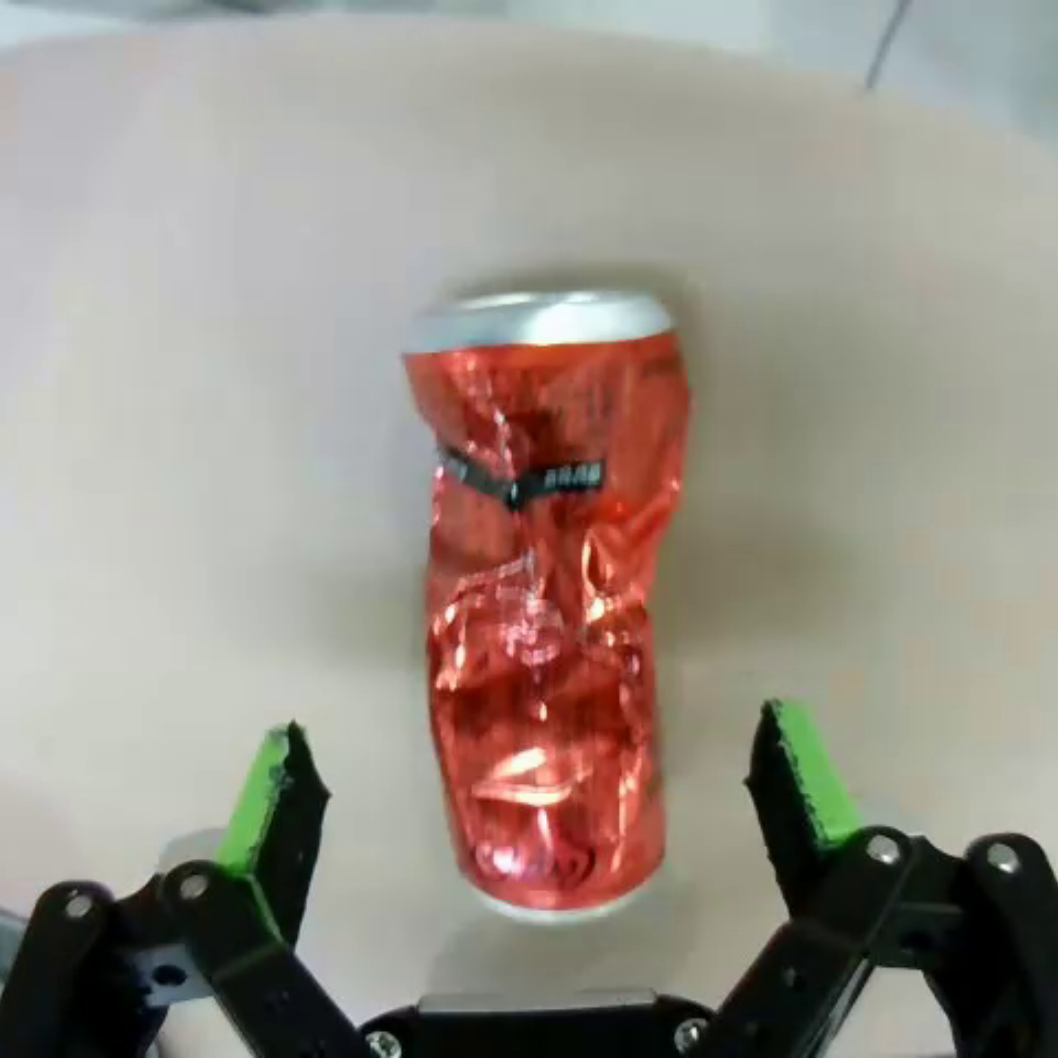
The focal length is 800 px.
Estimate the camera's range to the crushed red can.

Measured from the camera, the crushed red can is 4.9 inches away.

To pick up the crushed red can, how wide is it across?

The crushed red can is roughly 1.6 inches across.

